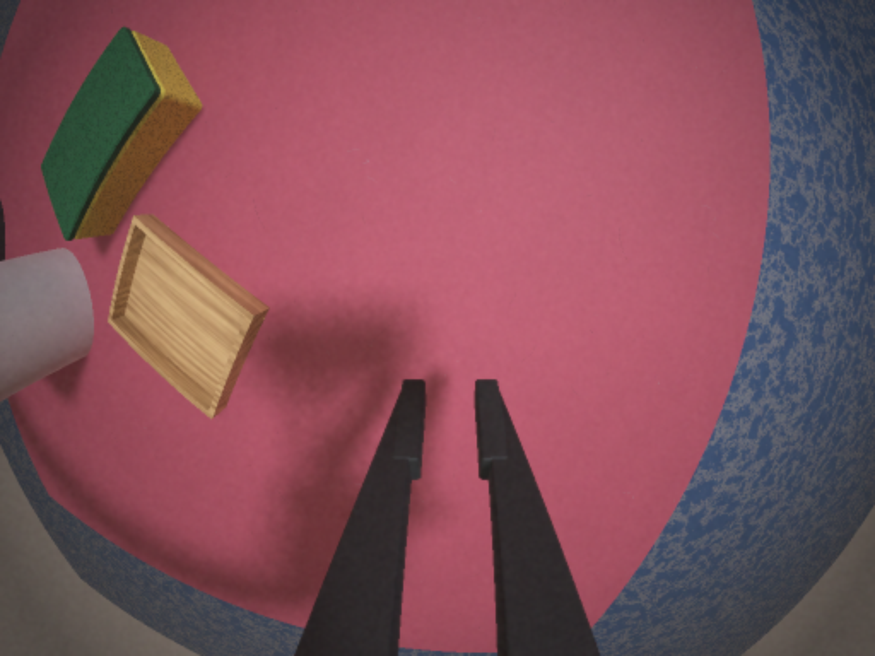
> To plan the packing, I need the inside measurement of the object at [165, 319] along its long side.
83 mm.
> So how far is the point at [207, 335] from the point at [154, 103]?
114 mm.
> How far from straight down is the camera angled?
17°.
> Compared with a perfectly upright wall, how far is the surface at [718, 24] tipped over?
90°.
